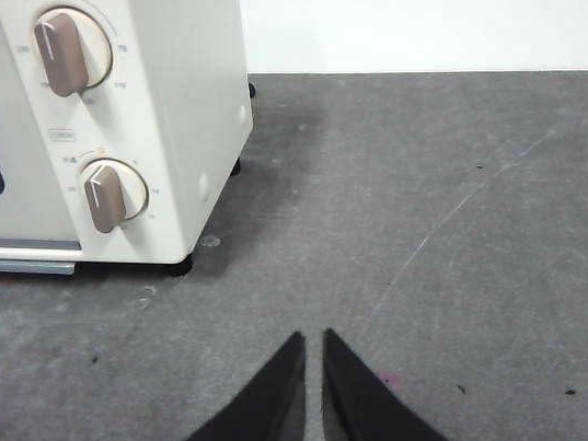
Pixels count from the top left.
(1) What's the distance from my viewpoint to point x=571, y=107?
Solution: It's roughly 21.6 in from the lens.
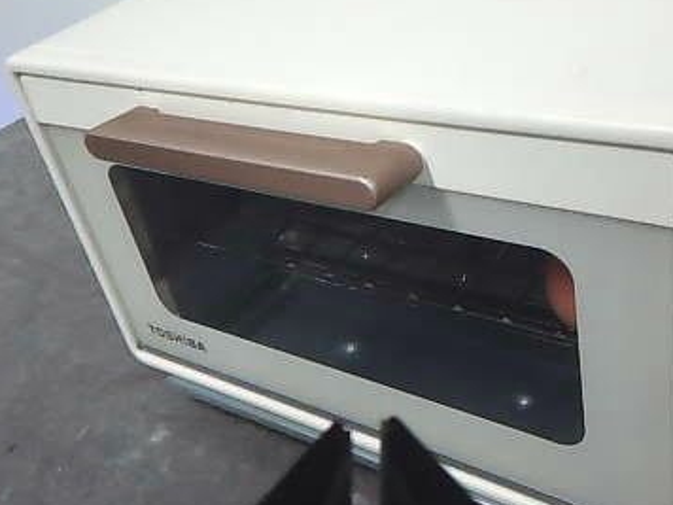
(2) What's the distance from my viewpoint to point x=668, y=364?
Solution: It's roughly 10.2 in from the lens.
